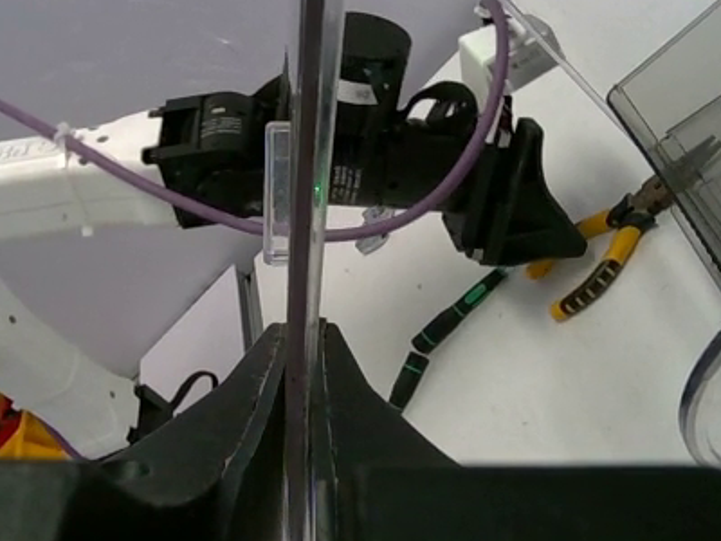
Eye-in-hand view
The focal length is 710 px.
**Looking at this photo, what's the depth of pixel (63, 330) (millimeters)? A rough figure will do. Number only.**
977

**How much distance lies between pixel (428, 256) and pixel (671, 334), point to point (millimeters)? A rough figure will do. Number only.**
253

**Given 1000 mm, is pixel (671, 334) nearer the camera than that?**
Yes.

